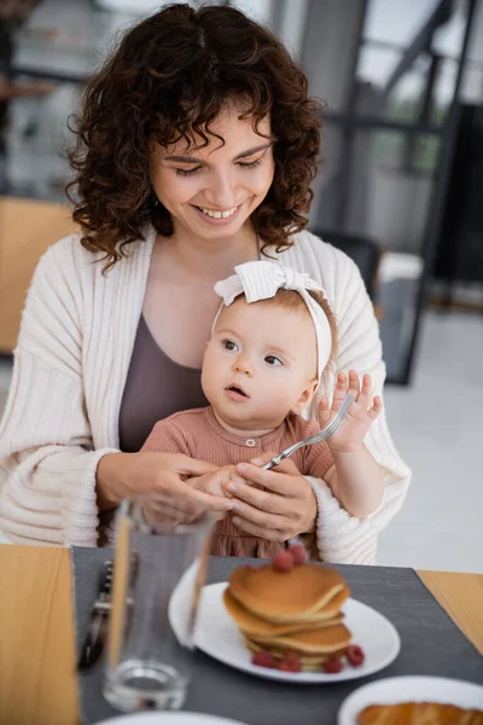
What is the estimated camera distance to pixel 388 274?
18.6 feet

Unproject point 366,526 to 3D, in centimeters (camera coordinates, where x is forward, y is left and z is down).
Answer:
(154, -19, 25)

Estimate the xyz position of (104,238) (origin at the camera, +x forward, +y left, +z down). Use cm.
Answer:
(172, 24, -21)

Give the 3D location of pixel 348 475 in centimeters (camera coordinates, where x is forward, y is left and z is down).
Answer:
(142, -15, 16)

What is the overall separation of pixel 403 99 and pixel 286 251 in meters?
3.80

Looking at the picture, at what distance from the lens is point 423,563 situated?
3084 mm

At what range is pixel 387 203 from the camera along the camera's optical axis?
18.0 feet

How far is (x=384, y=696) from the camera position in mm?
849

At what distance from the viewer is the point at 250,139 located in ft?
5.27

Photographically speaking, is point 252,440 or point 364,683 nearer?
point 364,683

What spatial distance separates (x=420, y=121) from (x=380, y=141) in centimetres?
24

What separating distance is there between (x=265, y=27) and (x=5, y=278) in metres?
3.37

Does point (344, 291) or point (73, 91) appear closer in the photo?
point (344, 291)

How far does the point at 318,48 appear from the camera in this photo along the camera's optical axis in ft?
16.8

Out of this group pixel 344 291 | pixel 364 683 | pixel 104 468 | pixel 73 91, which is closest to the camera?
pixel 364 683

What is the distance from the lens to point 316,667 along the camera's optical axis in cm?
90

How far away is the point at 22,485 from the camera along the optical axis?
1650 millimetres

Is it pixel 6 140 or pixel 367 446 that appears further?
pixel 6 140

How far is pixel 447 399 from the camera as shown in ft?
18.4

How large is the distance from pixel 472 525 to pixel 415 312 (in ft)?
7.62

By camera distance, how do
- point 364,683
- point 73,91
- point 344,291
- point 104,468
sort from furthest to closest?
1. point 73,91
2. point 344,291
3. point 104,468
4. point 364,683

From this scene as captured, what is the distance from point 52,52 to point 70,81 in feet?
0.53

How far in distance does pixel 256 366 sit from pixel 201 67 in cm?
49
